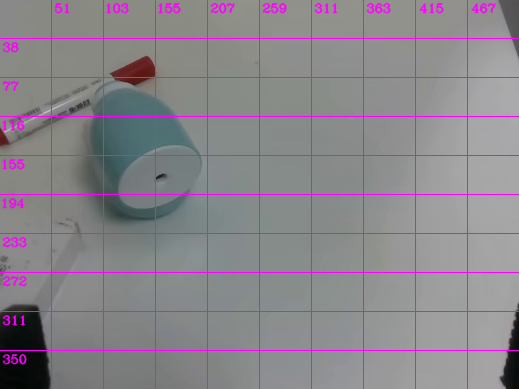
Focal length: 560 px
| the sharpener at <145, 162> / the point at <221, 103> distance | 15.8cm |
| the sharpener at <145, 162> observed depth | 36.7cm |
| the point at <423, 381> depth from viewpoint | 35.9cm |
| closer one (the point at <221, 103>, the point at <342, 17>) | The point at <221, 103> |
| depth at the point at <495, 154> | 47.7cm |
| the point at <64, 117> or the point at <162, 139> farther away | The point at <64, 117> |
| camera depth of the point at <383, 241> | 42.3cm |
